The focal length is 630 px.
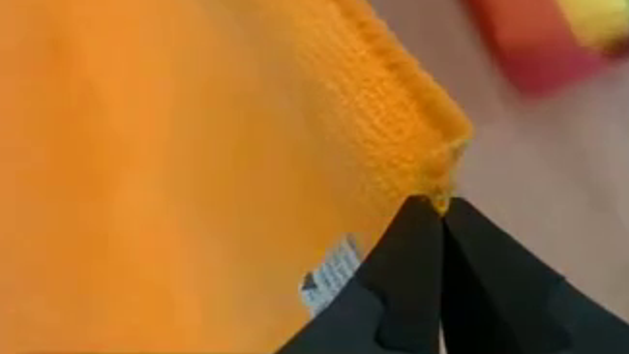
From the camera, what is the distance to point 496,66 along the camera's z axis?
0.36 m

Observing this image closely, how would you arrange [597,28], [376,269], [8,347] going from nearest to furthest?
[376,269] < [8,347] < [597,28]

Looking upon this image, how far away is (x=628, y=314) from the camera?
13.08 inches

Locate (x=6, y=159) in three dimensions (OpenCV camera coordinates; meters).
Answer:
(-0.123, -0.008, 0.265)

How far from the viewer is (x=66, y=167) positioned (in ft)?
0.89

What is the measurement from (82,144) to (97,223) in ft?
0.12

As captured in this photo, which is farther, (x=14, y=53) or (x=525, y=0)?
(x=525, y=0)

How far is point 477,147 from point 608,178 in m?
0.09

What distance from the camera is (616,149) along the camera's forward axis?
1.201ft

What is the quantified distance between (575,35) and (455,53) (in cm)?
6.9

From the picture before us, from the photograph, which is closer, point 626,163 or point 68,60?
point 68,60

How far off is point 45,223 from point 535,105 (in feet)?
0.87

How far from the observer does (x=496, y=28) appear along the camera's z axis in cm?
36.1

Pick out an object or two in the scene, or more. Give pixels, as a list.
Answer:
- white label (331, 275)

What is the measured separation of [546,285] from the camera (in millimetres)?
67

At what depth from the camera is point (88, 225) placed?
0.26 meters

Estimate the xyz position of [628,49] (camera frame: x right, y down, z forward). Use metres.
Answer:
(0.195, -0.079, 0.360)

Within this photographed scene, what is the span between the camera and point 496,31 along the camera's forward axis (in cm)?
36.1
